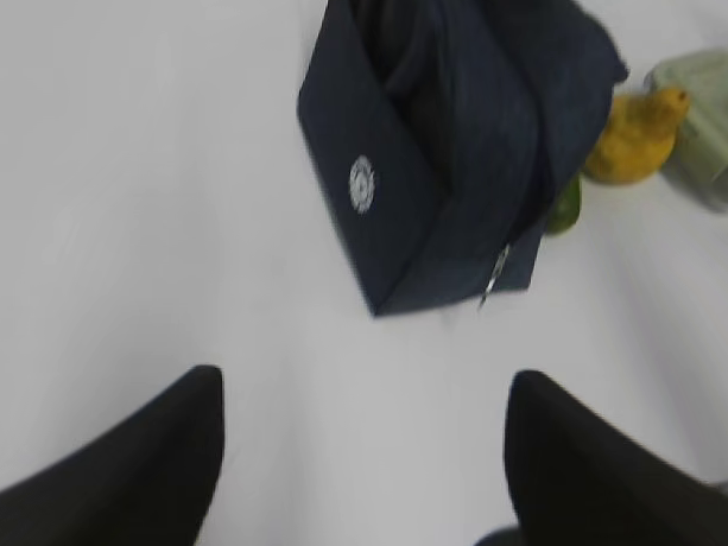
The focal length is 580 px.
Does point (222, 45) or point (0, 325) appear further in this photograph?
point (222, 45)

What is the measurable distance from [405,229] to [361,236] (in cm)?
3.5

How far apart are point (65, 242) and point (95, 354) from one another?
0.058m

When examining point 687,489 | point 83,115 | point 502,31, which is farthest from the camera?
point 83,115

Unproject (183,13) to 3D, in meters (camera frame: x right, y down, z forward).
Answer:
(-0.110, -0.158, 0.352)

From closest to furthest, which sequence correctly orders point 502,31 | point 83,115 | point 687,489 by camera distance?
1. point 687,489
2. point 502,31
3. point 83,115

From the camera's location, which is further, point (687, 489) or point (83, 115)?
point (83, 115)

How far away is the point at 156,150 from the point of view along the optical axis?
29.3 cm

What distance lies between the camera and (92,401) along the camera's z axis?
22.5cm

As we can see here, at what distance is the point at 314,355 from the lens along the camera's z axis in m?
0.245

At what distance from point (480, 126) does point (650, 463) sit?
5.01 inches

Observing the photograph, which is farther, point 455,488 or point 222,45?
point 222,45

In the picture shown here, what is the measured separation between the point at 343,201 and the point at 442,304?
0.208 feet

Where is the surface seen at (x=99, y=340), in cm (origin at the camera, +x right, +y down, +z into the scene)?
(-10.7, 2.7, 23.8)

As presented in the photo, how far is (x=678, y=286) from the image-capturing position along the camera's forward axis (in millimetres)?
289

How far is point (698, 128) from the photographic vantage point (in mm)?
302

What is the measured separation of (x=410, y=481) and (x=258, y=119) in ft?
0.650

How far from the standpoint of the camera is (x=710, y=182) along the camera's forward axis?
0.307 metres

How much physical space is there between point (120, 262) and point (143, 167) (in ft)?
0.182

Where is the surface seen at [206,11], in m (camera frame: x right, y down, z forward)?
(-0.097, -0.161, 0.355)

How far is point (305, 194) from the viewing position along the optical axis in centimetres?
28.9

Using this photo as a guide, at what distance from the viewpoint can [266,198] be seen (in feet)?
0.933

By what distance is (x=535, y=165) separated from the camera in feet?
0.648
